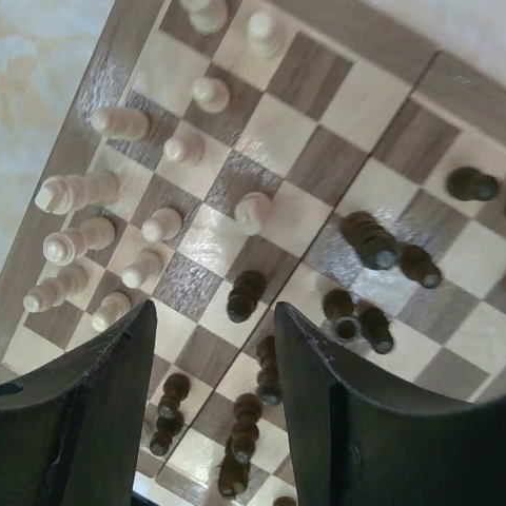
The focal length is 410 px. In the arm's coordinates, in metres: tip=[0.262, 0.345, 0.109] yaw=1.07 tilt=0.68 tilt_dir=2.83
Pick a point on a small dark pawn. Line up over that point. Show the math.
Small dark pawn: at (468, 183)
Where the gripper would land: (236, 267)
Gap right in the picture ≈ 0.102 m
Gap up in the picture ≈ 0.045 m
Picture right, in the arm's axes = (cos(yaw), sin(yaw)) = (cos(1.07), sin(1.07)) = (0.480, 0.877)
Picture up, in the arm's axes = (-sin(yaw), cos(yaw)) = (-0.877, 0.480)
Move = gap right × picture right + gap up × picture up = 0.102 × (0.480, 0.877) + 0.045 × (-0.877, 0.480) = (0.009, 0.111) m
Goal = tip + move = (0.262, 0.345) + (0.009, 0.111) = (0.271, 0.456) m
Length of the move = √(0.009² + 0.111²) = 0.111 m
Lined up already (within 0.02 m)? 0.111 ≥ 0.02, so no
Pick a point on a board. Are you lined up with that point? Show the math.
Board: at (342, 125)
Where the gripper would land: (236, 267)
Gap right in the picture ≈ 0.049 m
Gap up in the picture ≈ 0.071 m
Picture right, in the arm's axes = (cos(yaw), sin(yaw)) = (cos(1.07), sin(1.07)) = (0.480, 0.877)
Picture up, in the arm's axes = (-sin(yaw), cos(yaw)) = (-0.877, 0.480)
Move = gap right × picture right + gap up × picture up = 0.049 × (0.480, 0.877) + 0.071 × (-0.877, 0.480) = (-0.039, 0.077) m
Goal = tip + move = (0.262, 0.345) + (-0.039, 0.077) = (0.223, 0.422) m
Length of the move = √((-0.039)² + 0.077²) = 0.086 m
Lined up (within 0.02 m)? 0.086 ≥ 0.02, so no
